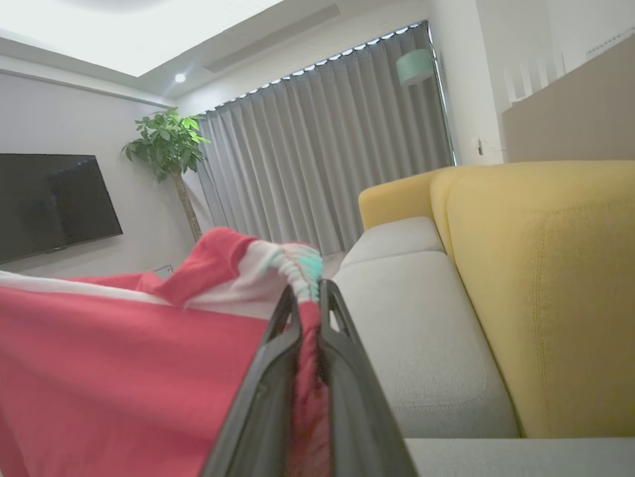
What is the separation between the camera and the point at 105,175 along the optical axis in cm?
296.9

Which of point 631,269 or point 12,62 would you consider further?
point 12,62

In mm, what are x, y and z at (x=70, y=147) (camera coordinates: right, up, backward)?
(-2098, 776, -2724)

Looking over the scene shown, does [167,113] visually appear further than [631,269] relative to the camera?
Yes

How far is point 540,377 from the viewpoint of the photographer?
494 millimetres

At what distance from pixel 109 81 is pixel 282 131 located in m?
1.808

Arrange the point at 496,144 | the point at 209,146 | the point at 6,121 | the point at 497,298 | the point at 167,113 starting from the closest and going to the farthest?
the point at 497,298
the point at 496,144
the point at 6,121
the point at 167,113
the point at 209,146

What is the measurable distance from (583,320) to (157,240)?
11.594 ft

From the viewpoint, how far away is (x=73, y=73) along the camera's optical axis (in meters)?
2.858

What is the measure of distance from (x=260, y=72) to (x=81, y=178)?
2.268 m

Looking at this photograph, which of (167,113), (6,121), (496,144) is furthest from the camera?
(167,113)

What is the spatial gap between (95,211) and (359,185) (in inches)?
104.64

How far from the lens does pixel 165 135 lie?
3.349m

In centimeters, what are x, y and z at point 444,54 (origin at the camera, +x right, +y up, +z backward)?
(104.6, 150.7, -279.8)

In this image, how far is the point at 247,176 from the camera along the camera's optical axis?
4.163m

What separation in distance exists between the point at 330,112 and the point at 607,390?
3722 millimetres

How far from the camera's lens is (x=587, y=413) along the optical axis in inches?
18.09

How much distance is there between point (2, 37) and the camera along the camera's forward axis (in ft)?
7.180

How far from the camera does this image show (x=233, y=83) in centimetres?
397.3

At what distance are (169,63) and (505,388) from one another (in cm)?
393.7

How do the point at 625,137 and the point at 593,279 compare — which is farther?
the point at 625,137

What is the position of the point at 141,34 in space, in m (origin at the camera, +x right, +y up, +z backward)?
(-1.490, 1.720, -2.790)

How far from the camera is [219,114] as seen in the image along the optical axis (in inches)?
161.75
